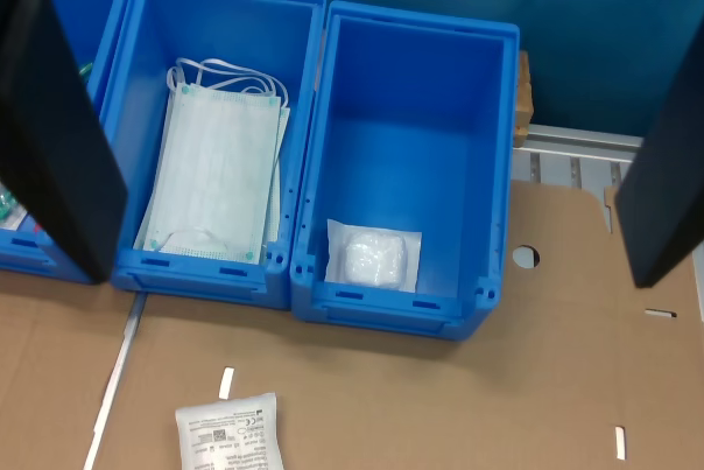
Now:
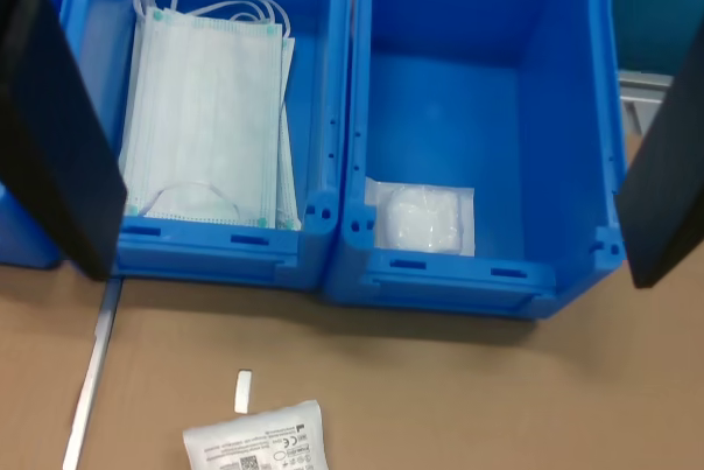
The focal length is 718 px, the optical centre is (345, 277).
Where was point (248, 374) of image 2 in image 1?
[232, 370]
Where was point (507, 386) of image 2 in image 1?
[429, 390]
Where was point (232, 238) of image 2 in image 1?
[220, 270]
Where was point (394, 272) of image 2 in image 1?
[338, 300]
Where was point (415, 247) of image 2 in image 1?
[362, 280]
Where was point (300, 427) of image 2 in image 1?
[259, 411]
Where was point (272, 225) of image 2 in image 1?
[256, 258]
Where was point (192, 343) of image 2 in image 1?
[192, 344]
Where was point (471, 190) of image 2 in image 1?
[419, 234]
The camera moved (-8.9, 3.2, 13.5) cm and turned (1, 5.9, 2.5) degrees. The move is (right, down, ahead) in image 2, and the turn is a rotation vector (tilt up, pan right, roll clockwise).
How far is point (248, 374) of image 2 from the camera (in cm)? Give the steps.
Match in image 1: (232, 370)
Lens distortion: small
Corrected for the turn = (232, 370) rotated by (-1, -5.9, -2.5) degrees = (159, 392)
Disparity in x = 159 - 248 = -89 px
Pixels from centre = 159 - 345 = -186 px
Depth = (focal length · move right - pixels from centre · move ahead) / disparity = (718 · (-8.9) - (-186) · 13.5) / (-89) = (-6390.2 - (-2511)) / (-89) = -3879.2 / (-89) = 43.6 cm
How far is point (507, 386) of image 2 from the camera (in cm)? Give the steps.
Match in image 1: (429, 390)
Lens distortion: small
Corrected for the turn = (429, 390) rotated by (-1, -5.9, -2.5) degrees = (360, 400)
Disparity in x = 360 - 507 = -147 px
Pixels from centre = 360 - 345 = 15 px
Depth = (focal length · move right - pixels from centre · move ahead) / disparity = (718 · (-8.9) - 15 · 13.5) / (-147) = (-6390.2 - 202.5) / (-147) = -6592.7 / (-147) = 44.8 cm
